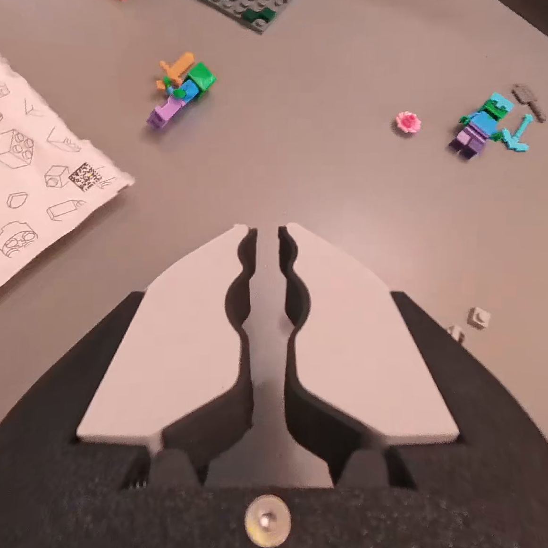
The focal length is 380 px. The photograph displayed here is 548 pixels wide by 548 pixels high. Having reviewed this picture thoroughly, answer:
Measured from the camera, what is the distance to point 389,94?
0.770ft

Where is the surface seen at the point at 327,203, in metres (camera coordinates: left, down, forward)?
(-0.028, -0.039, 0.202)

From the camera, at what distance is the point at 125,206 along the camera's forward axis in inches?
7.12

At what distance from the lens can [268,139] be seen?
0.681ft

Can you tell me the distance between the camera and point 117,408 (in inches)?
2.70

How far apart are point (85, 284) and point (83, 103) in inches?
3.96

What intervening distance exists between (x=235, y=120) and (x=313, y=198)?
63 millimetres

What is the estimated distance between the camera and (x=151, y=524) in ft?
0.17

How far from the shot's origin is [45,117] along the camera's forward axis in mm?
177

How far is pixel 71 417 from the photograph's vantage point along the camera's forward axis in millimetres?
67

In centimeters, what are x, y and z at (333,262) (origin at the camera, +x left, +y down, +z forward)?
(-1.6, -0.4, 10.6)

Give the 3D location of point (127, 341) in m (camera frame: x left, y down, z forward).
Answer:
(0.031, 0.014, 0.082)

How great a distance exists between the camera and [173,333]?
0.08 metres

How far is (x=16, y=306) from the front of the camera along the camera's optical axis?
6.24 inches
